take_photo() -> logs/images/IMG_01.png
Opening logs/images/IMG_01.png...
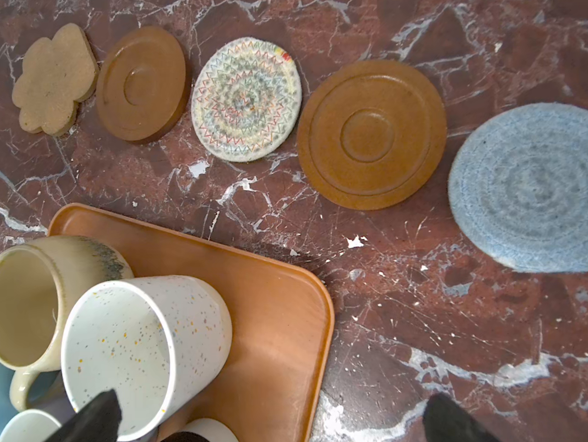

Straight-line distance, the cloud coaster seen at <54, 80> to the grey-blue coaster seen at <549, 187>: 0.474 m.
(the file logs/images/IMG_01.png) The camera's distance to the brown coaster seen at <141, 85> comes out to 0.307 m.
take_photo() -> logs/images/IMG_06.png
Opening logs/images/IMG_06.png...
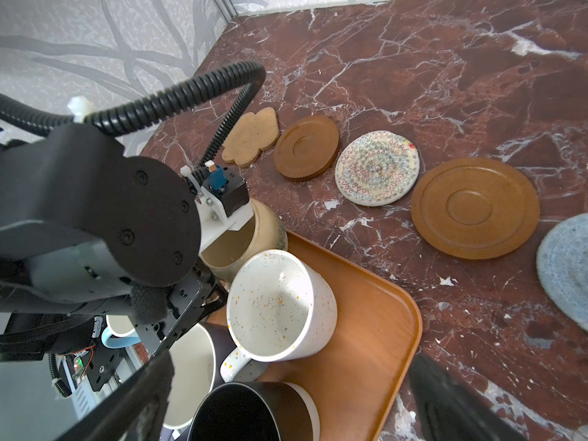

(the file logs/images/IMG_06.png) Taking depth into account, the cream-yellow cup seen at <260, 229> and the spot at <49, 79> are 0.619 m apart.
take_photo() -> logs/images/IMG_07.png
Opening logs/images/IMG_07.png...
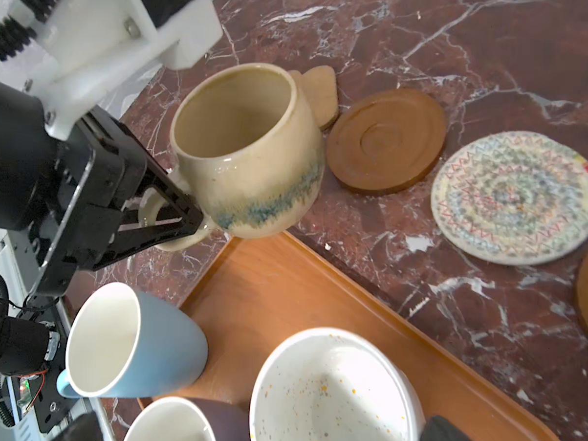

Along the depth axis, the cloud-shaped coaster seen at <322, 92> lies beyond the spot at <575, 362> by 0.175 m.
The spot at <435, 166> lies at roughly 0.317 m from the camera.
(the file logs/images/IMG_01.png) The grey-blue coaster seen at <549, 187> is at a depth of 0.221 m.
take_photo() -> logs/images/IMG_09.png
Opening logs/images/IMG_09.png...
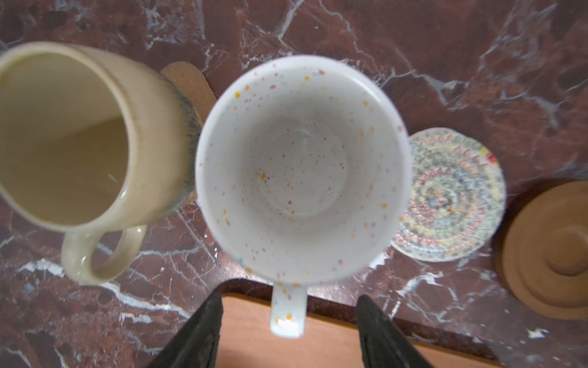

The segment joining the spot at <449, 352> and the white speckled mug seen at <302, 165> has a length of 0.206 m.
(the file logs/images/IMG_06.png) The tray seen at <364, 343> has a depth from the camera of 0.262 m.
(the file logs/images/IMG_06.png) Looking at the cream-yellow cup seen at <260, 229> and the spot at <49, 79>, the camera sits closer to the cream-yellow cup seen at <260, 229>.
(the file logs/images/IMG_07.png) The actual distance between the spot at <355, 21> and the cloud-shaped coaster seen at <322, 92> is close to 0.108 m.
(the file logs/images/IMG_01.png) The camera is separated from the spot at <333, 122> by 0.255 m.
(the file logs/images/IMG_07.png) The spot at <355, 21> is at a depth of 0.439 m.
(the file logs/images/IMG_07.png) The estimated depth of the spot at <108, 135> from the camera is 0.135 m.
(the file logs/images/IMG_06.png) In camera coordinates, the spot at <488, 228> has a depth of 0.251 m.
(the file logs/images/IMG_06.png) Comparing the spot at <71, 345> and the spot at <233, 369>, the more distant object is the spot at <71, 345>.
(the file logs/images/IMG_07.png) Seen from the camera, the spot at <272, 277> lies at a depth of 0.328 m.
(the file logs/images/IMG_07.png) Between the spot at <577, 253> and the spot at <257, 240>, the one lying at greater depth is the spot at <257, 240>.
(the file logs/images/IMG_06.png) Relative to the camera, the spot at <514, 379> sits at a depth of 0.211 m.
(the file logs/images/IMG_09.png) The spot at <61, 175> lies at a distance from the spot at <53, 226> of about 0.036 m.
